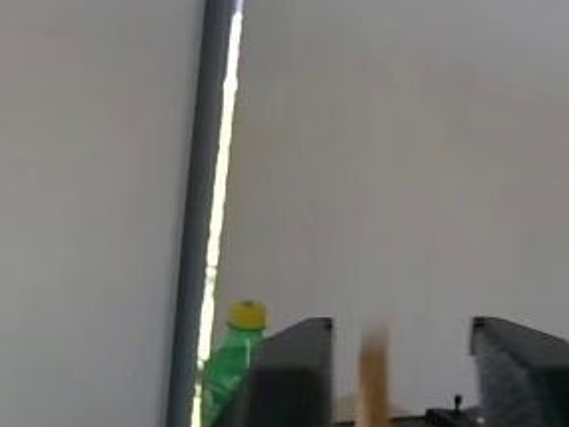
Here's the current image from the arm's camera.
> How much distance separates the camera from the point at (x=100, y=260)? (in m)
0.888 metres.
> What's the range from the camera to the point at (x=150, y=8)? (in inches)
34.2 inches.
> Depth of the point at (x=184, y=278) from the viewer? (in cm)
94.6 centimetres.
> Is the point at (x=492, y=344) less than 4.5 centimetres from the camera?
No.
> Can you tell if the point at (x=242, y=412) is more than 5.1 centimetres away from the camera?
Yes.
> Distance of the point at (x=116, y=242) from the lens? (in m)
0.894 metres.
